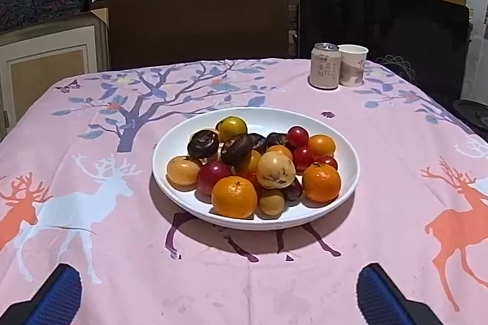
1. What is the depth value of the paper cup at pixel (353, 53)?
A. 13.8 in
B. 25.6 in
B.
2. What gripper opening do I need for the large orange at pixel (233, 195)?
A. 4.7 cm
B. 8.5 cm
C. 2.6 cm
A.
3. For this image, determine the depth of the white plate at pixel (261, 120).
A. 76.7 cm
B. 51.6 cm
B.
